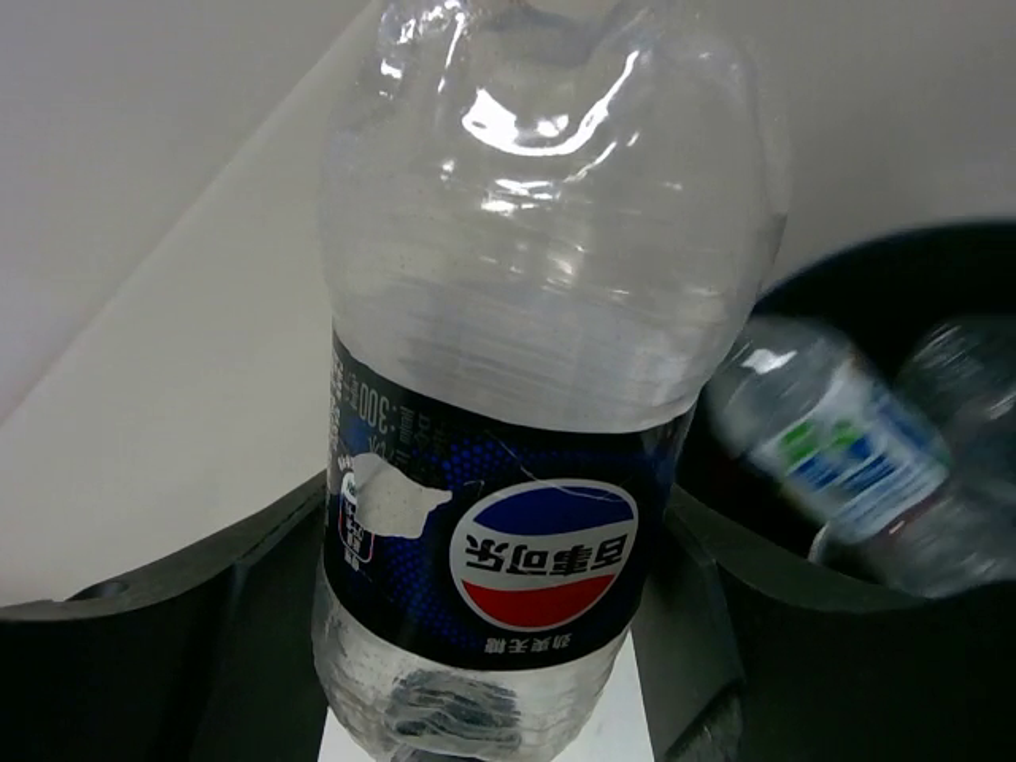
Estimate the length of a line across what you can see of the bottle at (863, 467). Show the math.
True span ≈ 6.7 cm
Edge pixels: (812, 518), (918, 413)
Span in pixels = √((918 − 812)² + (518 − 413)²) = 149 px
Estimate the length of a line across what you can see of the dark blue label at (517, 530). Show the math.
True span ≈ 4.9 cm
Edge pixels: (331, 488), (645, 560)
Span in pixels = √((645 − 331)² + (560 − 488)²) = 322 px
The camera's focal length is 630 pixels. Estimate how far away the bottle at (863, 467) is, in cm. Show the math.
Distance = focal length × true span ÷ span in pixels = 630 × 6.7 ÷ 149 = 28.3 cm
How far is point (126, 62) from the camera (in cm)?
27.8
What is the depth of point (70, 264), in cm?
36.1
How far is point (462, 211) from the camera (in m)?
0.091
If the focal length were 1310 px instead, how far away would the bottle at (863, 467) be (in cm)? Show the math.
Distance = focal length × true span ÷ span in pixels = 1310 × 6.7 ÷ 149 = 58.9 cm
